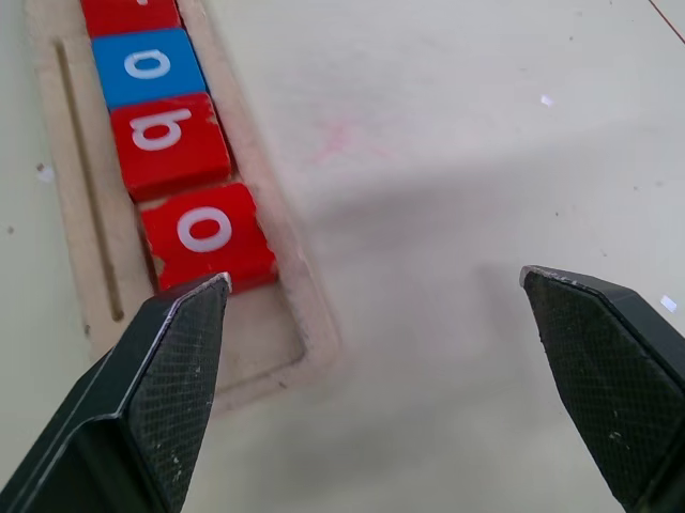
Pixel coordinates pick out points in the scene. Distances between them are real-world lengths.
[request] Tell me how far it is between the spot at pixel 532,300 and the spot at pixel 416,264.
[reply] 3.4 cm.
[request] Tell me how far it is between the spot at pixel 648,456 and the spot at pixel 150,436.
[reply] 7.4 cm.
[request] Tell me how far it is between the spot at pixel 641,313 and the spot at pixel 351,321.
[reply] 6.4 cm.
[request] Relative to the camera, is the spot at pixel 641,313 nearer than the spot at pixel 351,321?
[reply] Yep.
